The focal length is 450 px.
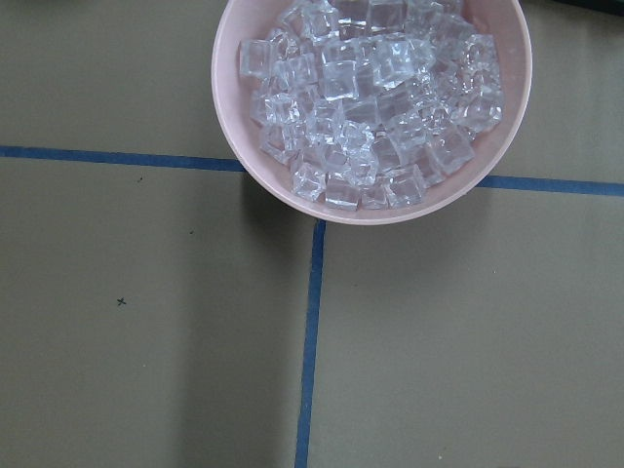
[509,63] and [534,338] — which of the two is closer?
[509,63]

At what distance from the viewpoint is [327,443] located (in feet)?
1.227

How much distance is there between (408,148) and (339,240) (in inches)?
3.93

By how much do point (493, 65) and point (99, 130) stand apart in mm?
326

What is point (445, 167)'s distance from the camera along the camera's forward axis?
320mm

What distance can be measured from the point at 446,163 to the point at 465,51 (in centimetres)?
7.8

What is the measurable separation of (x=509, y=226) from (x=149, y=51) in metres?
0.344

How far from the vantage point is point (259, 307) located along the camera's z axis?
38.2cm

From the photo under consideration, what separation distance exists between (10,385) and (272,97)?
1.113 ft

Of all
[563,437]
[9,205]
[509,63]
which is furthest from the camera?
[9,205]

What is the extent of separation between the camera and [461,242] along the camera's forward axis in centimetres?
37.3

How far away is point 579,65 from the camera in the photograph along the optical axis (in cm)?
37.2

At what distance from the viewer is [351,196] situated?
0.326 meters

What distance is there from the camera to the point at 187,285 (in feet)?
1.271

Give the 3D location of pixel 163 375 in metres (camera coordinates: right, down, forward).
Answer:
(-0.128, 0.123, 0.386)

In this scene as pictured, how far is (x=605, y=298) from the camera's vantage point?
0.364m

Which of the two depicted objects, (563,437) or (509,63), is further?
(563,437)

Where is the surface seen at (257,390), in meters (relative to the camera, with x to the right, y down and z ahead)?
(-0.047, 0.133, 0.380)

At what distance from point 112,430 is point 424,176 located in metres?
0.334

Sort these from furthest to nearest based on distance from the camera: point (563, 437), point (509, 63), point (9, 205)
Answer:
1. point (9, 205)
2. point (563, 437)
3. point (509, 63)

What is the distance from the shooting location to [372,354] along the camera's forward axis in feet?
1.228

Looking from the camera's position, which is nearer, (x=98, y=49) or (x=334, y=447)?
(x=334, y=447)

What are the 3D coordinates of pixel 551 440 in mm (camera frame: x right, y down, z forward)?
(192, 167, 362)
